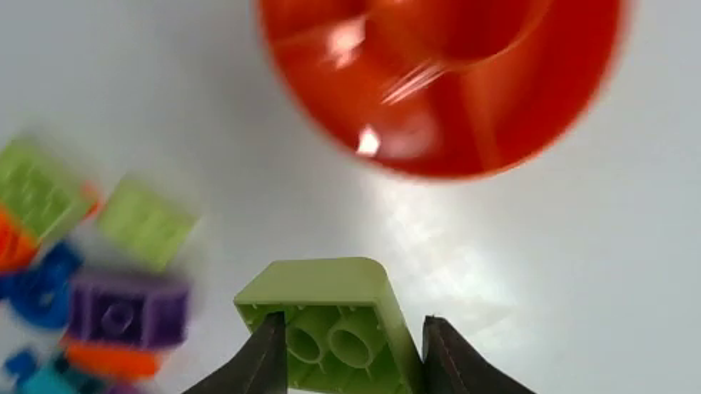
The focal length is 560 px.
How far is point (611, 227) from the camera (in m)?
0.326
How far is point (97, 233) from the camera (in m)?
0.312
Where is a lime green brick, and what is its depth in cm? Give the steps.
Location: (37, 190)
Opposite edges: (11, 217), (61, 164)
Span in the image = √((61 − 11)² + (217 − 164)²) = 73 px
Real span ≈ 3.7 cm
Depth = focal length × real span / span in the image = 560 × 3.7 / 73 = 28.4 cm
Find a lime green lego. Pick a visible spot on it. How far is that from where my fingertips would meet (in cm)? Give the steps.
Where the fingertips would meet: pixel (359, 325), depth ≈ 14.9 cm
Lime green lego: pixel (351, 347), depth ≈ 13.5 cm
Ahead = object depth − fingertip depth = 13.5 − 14.9 = -1.4 cm
Right of the fingertips ≈ -0.2 cm
Down from the fingertips ≈ 0.3 cm
Distance = √(ahead² + right² + down²) = √((-1.4)² + (-0.2)² + 0.3²) = 1.4 cm
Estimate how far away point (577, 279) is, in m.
0.332
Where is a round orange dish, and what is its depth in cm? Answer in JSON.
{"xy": [450, 9], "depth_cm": 26.7}
